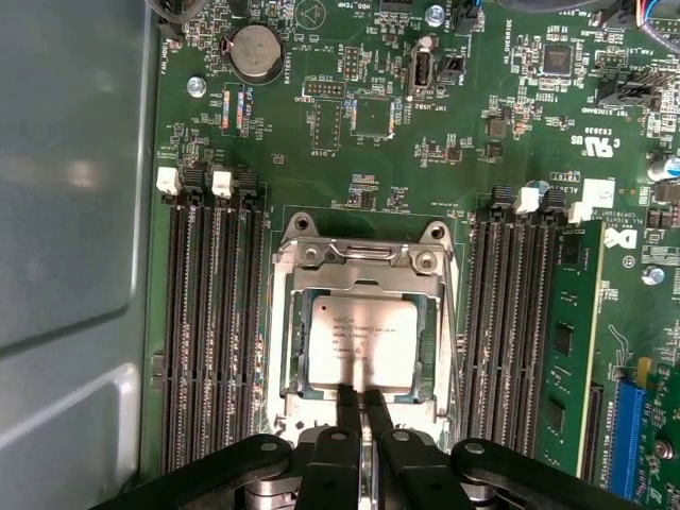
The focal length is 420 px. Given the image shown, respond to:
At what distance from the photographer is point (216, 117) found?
17.5cm

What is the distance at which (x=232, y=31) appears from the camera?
0.171 m

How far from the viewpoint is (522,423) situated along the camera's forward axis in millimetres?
179

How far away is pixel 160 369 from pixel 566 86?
210mm

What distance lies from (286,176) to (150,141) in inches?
2.28

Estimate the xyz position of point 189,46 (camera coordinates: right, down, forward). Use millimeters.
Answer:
(-62, -90, 173)

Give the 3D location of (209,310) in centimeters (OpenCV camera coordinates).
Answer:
(-5.4, 2.0, 17.7)

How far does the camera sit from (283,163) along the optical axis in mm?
176

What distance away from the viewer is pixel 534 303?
0.176 meters

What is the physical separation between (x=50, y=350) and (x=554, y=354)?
0.589ft

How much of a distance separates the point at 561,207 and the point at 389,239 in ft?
0.220

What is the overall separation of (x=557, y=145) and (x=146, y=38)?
0.175 m

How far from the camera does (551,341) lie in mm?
174

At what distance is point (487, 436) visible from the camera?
7.09 inches

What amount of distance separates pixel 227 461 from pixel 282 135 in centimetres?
12.6

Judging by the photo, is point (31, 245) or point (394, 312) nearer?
point (31, 245)

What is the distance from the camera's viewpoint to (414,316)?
6.75 inches

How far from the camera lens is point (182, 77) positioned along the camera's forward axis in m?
0.174

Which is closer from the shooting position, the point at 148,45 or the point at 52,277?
the point at 52,277

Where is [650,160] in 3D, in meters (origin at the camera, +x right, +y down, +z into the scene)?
(0.134, -0.044, 0.178)

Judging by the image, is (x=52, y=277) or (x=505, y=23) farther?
(x=505, y=23)
